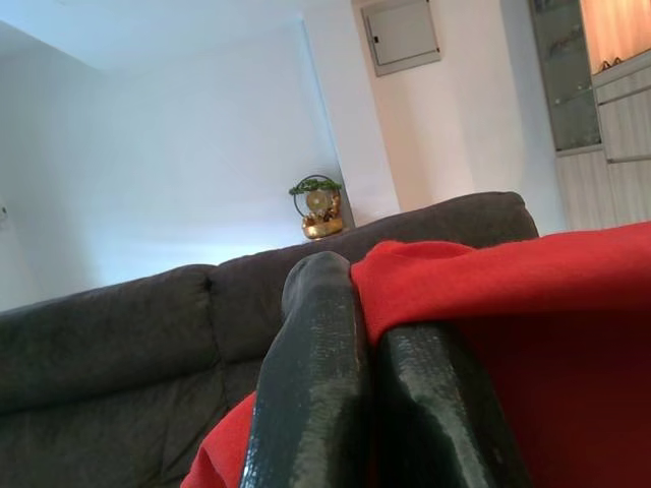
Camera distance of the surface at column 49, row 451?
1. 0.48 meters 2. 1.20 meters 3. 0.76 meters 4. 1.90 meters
3.
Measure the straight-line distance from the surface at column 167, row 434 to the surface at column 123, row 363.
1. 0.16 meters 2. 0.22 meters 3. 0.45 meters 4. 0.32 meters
1.
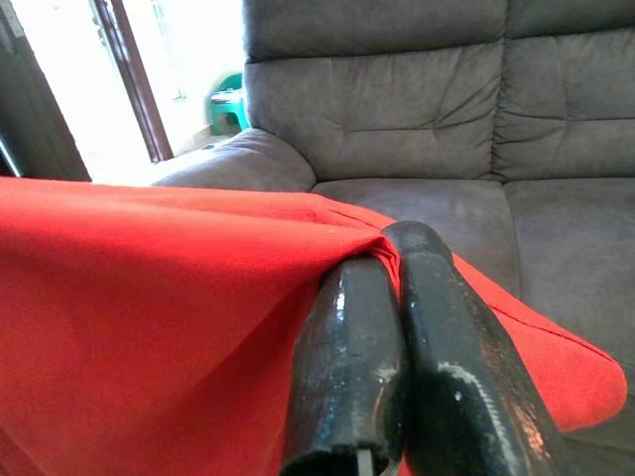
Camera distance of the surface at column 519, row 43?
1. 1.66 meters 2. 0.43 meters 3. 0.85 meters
3.
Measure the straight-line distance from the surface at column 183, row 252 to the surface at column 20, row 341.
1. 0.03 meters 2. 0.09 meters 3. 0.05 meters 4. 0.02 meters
2.
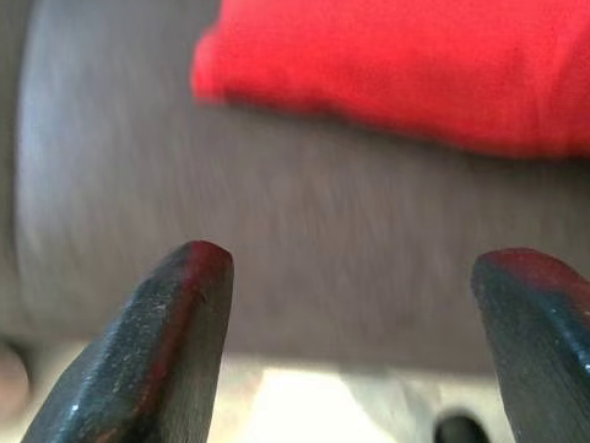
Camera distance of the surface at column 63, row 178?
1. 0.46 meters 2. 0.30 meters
2.
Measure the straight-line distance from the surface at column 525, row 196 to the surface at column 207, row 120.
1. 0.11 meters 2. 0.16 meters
2.
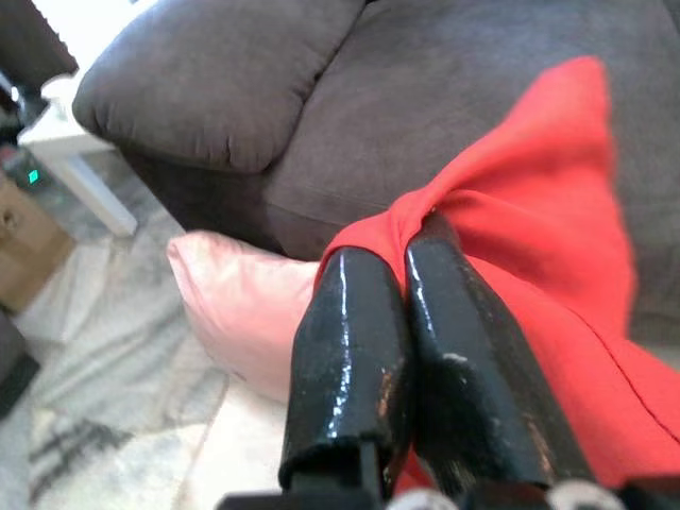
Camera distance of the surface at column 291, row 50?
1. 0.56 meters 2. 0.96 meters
1.
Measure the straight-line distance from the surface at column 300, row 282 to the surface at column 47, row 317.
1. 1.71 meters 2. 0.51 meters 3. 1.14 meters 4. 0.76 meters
4.
